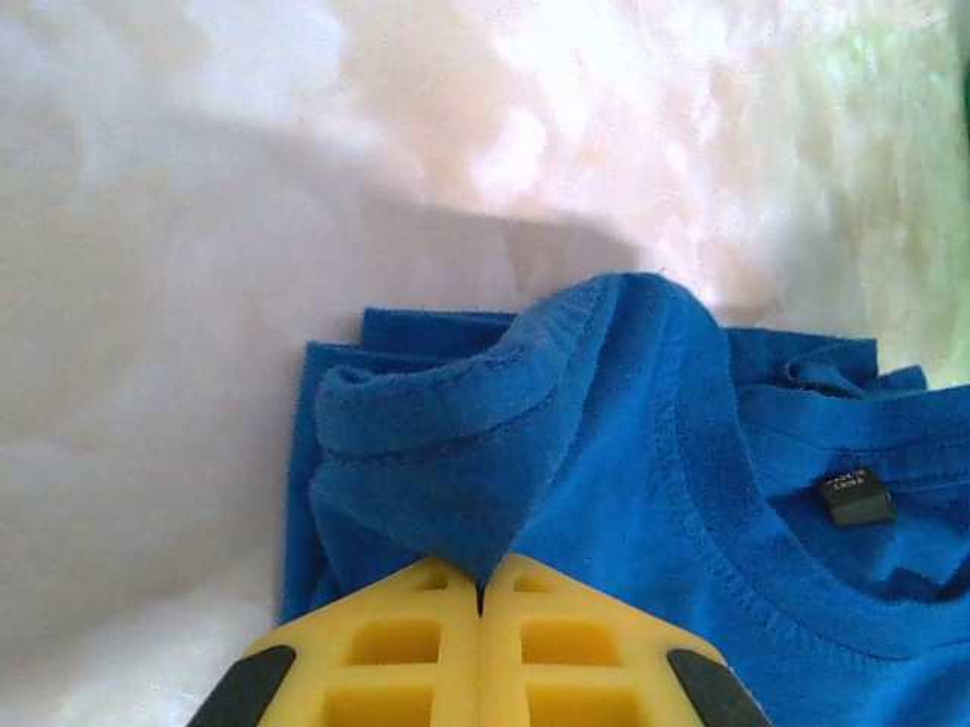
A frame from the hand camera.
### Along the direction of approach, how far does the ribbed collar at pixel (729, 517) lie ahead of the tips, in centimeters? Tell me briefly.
Around 4 cm to go.

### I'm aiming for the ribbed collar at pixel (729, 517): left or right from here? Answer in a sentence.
I'm going with right.

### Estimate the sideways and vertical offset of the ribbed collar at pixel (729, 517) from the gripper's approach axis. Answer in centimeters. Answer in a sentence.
It's 6 cm right and 2 cm down.

